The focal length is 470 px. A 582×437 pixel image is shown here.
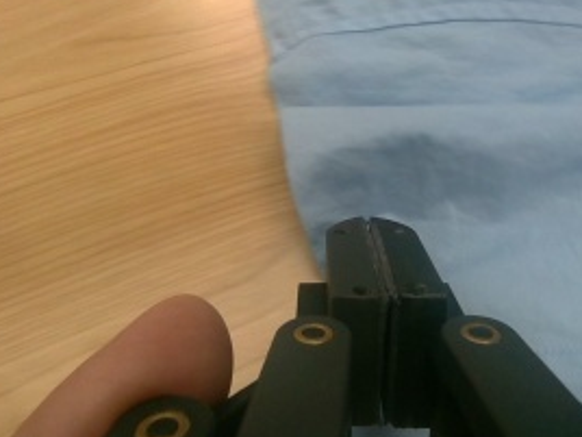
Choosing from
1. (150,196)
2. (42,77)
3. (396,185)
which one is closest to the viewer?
(396,185)

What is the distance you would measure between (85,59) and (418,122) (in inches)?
4.21

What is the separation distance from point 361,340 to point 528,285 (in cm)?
4.2

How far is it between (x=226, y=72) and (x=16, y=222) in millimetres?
72

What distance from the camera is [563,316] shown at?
0.090 meters

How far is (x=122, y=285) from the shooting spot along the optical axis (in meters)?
0.120

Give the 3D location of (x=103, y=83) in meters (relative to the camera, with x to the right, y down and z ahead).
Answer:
(-0.057, -0.041, 0.150)

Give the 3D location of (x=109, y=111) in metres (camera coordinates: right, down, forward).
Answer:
(-0.053, -0.032, 0.145)

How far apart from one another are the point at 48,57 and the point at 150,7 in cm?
3.6

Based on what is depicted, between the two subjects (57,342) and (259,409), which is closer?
(259,409)

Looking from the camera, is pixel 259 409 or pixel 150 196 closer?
pixel 259 409

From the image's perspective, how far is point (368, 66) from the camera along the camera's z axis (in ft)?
0.434

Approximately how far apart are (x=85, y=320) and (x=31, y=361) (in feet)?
0.048

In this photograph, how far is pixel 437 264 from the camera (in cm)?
9.8

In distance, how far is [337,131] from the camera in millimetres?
117

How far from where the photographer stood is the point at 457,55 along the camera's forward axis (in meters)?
0.130

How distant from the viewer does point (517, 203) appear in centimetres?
10.3

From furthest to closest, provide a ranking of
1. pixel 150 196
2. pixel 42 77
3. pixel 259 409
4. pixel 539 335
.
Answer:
pixel 42 77 → pixel 150 196 → pixel 539 335 → pixel 259 409

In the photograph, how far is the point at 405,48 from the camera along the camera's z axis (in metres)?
0.135

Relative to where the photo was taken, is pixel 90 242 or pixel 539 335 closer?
pixel 539 335

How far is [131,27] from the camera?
15.9cm

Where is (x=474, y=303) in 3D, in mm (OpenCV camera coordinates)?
(38, 17, 93)
